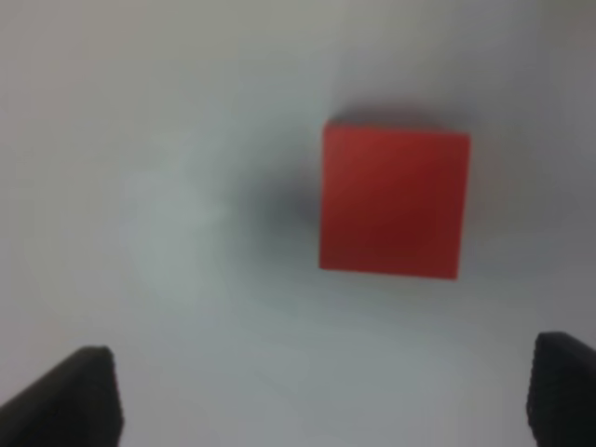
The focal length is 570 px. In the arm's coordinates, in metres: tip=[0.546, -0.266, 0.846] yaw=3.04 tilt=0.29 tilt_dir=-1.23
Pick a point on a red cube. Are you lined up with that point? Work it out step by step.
Red cube: at (393, 199)
Going straight down, the gripper lands at: (327, 283)
Gap right in the picture ~ 0.019 m
Gap up in the picture ~ 0.032 m
Picture right, in the arm's axes = (cos(yaw), sin(yaw)) = (cos(3.04), sin(3.04)) = (-0.995, 0.101)
Picture up, in the arm's axes = (-sin(yaw), cos(yaw)) = (-0.101, -0.995)
Move = gap right * picture right + gap up * picture up = 0.019 * (-0.995, 0.101) + 0.032 * (-0.101, -0.995) = (-0.022, -0.030) m
New position = tip + move = (0.546, -0.266) + (-0.022, -0.030) = (0.524, -0.296) m
Distance to move = sqrt((-0.022)**2 + (-0.030)**2) = 0.037 m
Lined up (within 0.02 m)? 0.037 >= 0.02, so no
